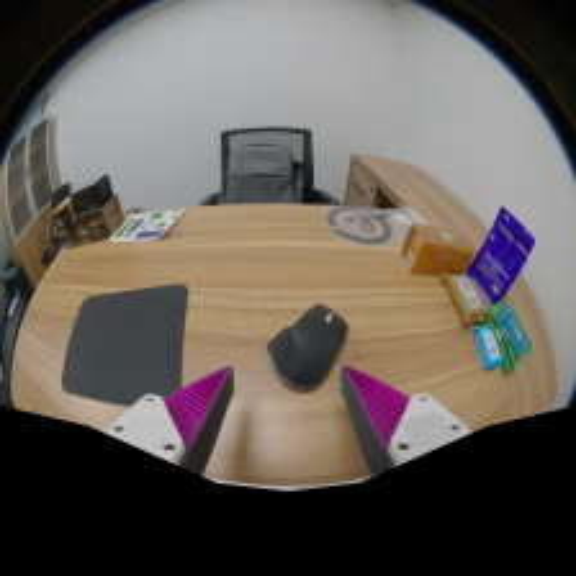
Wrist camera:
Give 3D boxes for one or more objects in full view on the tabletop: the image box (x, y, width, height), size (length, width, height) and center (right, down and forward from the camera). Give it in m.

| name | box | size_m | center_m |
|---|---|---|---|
| black computer mouse | [267, 303, 80, 88] | [0.102, 0.077, 0.049] | [0.028, 0.071, 0.259] |

